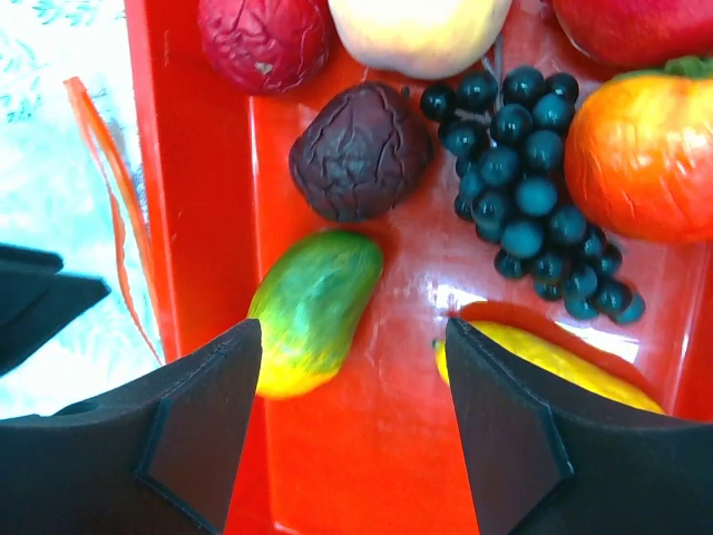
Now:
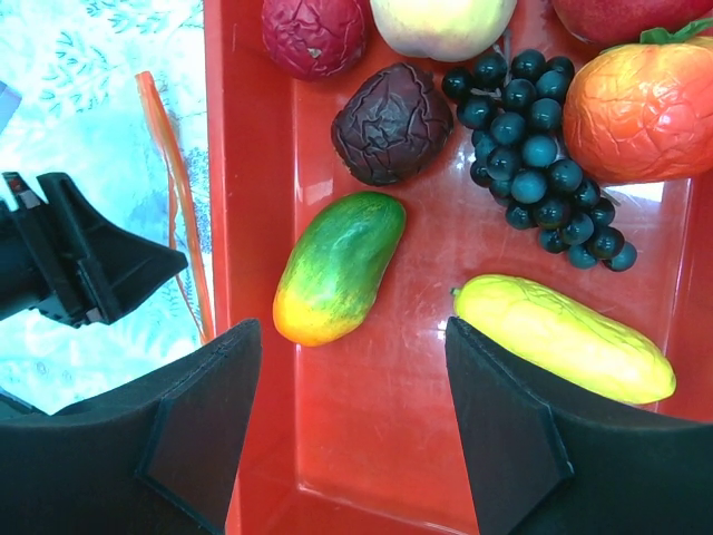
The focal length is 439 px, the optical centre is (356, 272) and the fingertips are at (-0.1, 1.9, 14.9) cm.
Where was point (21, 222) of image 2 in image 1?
out of view
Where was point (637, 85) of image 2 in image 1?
[663, 137]
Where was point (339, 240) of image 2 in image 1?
[307, 293]
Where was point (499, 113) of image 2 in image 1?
[488, 144]
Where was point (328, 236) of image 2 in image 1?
[294, 289]
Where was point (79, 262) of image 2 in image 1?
out of view
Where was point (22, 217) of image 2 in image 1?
out of view
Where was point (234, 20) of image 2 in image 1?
[165, 26]
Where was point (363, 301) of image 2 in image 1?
[338, 355]
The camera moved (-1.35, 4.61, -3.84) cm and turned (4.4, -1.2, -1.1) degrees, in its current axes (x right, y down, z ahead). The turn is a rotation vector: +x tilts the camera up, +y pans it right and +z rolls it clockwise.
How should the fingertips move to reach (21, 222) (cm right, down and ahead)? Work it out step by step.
Same point in image 1: out of view, so can't triangulate
Depth ≈ 24.4 cm
Right of the camera ≈ -18.9 cm
Down from the camera ≈ -2.8 cm
From the fingertips = (right, down, depth) - fingertips = (-18.9, -2.8, 24.4) - (-0.1, 1.9, 14.9) = (-18.8, -4.7, 9.5) cm
Between the fingers? no
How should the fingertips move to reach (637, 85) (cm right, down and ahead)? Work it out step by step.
Same point in image 1: (663, 137)
Lens distortion: small
Corrected for the turn = (663, 137) rotated by (-4.4, 1.2, 1.1) degrees = (673, 177)
Disparity in y = 177 - 85 = 92 px
Pixels from centre = 177 - 272 = -95 px
Depth = (focal length × move down - pixels from centre × move ahead) / disparity = (439 × 4.61 - (-95) × (-3.84)) / 92 = (2023.79 - 364.8) / 92 = 1658.99 / 92 = 18.0 cm
Right of the camera ≈ 11.7 cm
Down from the camera ≈ -7.8 cm
From the fingertips = (right, down, depth) - fingertips = (11.7, -7.8, 18.0) - (-0.1, 1.9, 14.9) = (11.8, -9.7, 3.1) cm
Between the fingers? no
